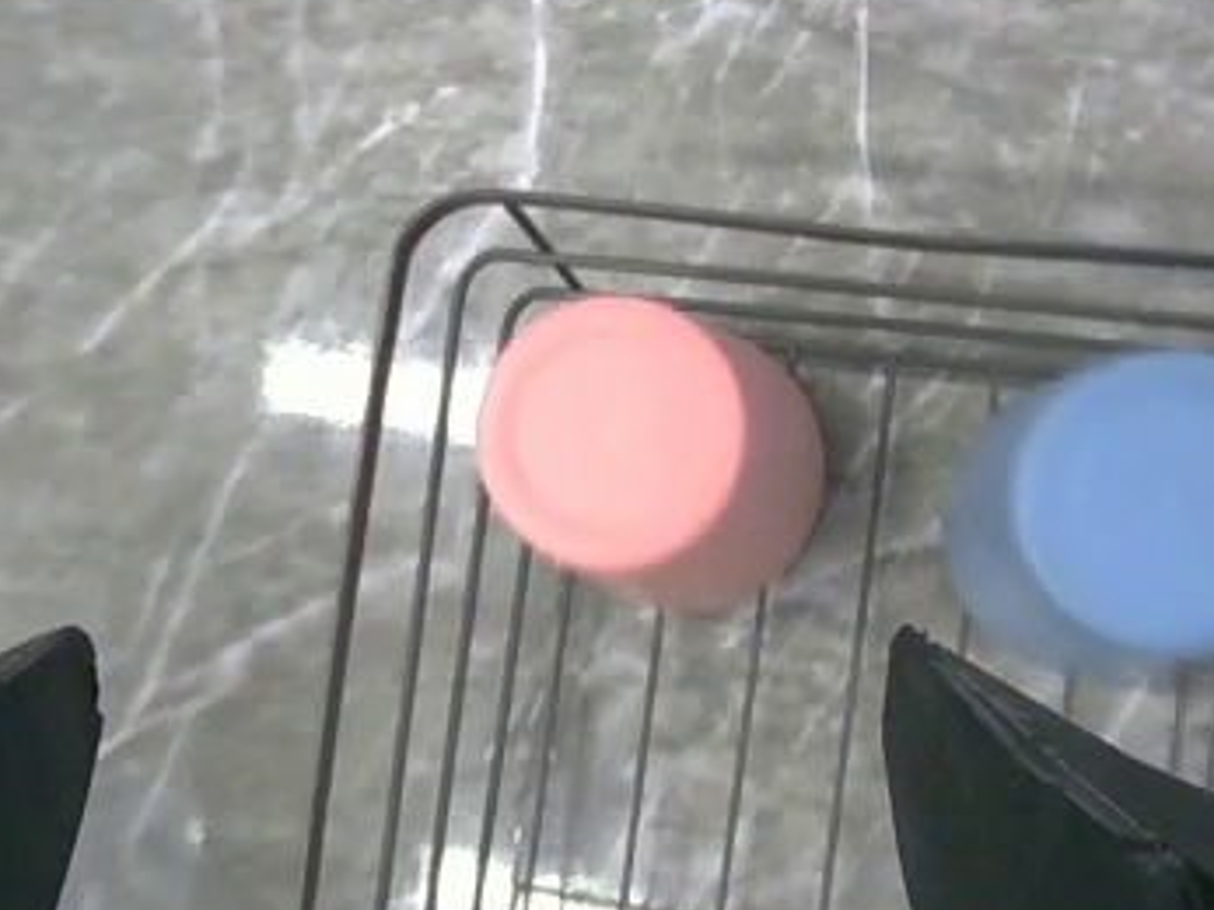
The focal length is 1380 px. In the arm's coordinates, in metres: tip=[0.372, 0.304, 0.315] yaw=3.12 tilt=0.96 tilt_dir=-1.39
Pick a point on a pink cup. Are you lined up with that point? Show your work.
Pink cup: at (648, 439)
Going straight down, the gripper lands at: (784, 615)
Gap right in the image ≈ -0.012 m
Gap up in the image ≈ 0.041 m
Image right, in the arm's axes = (cos(yaw), sin(yaw)) = (cos(3.12), sin(3.12)) = (-1.000, 0.022)
Image up, in the arm's axes = (-sin(yaw), cos(yaw)) = (-0.022, -1.000)
Move = gap right · image right + gap up · image up = -0.012 · (-1.000, 0.022) + 0.041 · (-0.022, -1.000) = (0.011, -0.041) m
Target = tip + move = (0.372, 0.304) + (0.011, -0.041) = (0.383, 0.263) m
Distance to move = √(0.011² + (-0.041)²) = 0.042 m
Lined up (within 0.02 m)? 0.042 ≥ 0.02, so no
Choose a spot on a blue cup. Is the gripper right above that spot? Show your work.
Blue cup: at (1152, 509)
Going straight down, the gripper lands at: (784, 615)
Gap right in the image ≈ 0.089 m
Gap up in the image ≈ 0.024 m
Image right, in the arm's axes = (cos(yaw), sin(yaw)) = (cos(3.12), sin(3.12)) = (-1.000, 0.022)
Image up, in the arm's axes = (-sin(yaw), cos(yaw)) = (-0.022, -1.000)
Move = gap right · image right + gap up · image up = 0.089 · (-1.000, 0.022) + 0.024 · (-0.022, -1.000) = (-0.090, -0.022) m
Target = tip + move = (0.372, 0.304) + (-0.090, -0.022) = (0.282, 0.282) m
Distance to move = √((-0.090)² + (-0.022)²) = 0.093 m
Lined up (within 0.02 m)? 0.093 ≥ 0.02, so no
